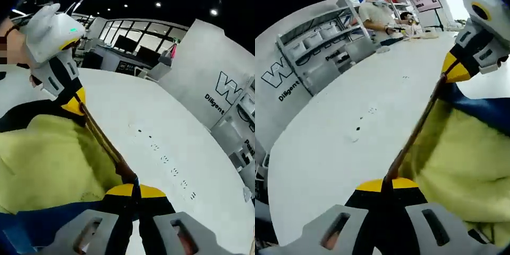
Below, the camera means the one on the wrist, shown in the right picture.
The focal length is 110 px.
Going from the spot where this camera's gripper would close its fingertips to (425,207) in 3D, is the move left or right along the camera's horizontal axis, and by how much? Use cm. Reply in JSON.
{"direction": "right", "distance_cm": 3.2}

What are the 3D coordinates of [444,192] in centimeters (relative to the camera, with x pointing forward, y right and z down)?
(10.1, 7.4, 7.6)

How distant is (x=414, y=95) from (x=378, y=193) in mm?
229

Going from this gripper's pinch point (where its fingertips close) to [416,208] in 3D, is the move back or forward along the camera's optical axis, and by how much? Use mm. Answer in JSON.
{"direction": "back", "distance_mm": 71}

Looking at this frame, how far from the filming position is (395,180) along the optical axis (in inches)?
3.76

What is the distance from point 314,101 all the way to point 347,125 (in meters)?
0.439

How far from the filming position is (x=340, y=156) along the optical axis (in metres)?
0.211

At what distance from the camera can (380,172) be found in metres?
0.161

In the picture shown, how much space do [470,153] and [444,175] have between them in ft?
0.157

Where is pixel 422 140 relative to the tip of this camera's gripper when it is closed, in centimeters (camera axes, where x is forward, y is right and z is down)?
(4.0, 6.7, -3.0)

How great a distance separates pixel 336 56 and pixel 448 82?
8.056ft

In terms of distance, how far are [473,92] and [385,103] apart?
221 mm

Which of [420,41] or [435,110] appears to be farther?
[420,41]

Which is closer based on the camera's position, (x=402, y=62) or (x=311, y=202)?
(x=311, y=202)

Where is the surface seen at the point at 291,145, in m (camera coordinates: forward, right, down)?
(0.338, -0.364, 0.074)

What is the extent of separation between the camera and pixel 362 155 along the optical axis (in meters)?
0.194

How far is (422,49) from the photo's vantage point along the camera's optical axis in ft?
1.633

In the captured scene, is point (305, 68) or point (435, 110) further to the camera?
point (305, 68)

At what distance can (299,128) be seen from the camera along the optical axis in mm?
405

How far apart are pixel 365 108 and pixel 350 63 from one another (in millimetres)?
1615

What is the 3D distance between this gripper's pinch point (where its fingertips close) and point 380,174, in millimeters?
41

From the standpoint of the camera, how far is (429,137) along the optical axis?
16.3cm

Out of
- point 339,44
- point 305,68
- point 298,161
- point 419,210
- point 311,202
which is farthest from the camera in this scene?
point 339,44

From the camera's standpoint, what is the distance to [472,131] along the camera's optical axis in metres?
0.128

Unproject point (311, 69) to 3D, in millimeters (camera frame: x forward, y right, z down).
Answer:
(1474, -1207, -1005)

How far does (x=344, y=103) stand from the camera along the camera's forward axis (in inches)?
14.01

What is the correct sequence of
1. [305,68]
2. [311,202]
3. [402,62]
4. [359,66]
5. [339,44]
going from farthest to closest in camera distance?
1. [339,44]
2. [305,68]
3. [359,66]
4. [402,62]
5. [311,202]
